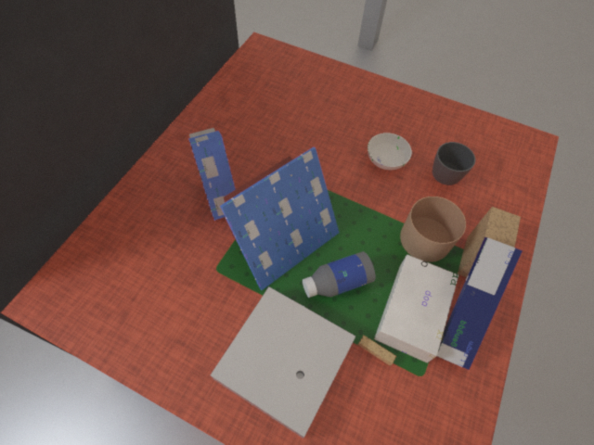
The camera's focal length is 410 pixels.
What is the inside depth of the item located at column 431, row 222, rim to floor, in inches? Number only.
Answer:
2.6
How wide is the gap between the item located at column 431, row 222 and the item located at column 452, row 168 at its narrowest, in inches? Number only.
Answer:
3.2
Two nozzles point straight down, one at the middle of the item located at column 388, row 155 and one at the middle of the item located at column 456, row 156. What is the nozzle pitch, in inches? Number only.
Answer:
4.8
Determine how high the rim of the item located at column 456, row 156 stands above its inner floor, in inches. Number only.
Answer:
2.0
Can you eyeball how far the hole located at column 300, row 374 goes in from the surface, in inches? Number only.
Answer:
0.7
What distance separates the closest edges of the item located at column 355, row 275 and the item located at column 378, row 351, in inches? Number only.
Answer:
2.8
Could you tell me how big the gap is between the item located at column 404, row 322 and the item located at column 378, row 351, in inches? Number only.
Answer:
0.3
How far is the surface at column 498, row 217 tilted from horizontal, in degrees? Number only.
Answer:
0
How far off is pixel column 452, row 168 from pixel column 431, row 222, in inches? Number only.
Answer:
5.6
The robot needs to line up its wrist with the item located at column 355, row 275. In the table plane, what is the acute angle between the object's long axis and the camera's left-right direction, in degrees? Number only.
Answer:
21
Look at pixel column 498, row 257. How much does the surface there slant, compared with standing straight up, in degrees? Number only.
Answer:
55
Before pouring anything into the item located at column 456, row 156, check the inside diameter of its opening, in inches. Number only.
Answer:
2.6
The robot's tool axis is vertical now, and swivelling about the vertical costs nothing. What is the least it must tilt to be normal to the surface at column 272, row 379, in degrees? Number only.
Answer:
0
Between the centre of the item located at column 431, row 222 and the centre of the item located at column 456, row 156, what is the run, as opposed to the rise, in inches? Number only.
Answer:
6.4
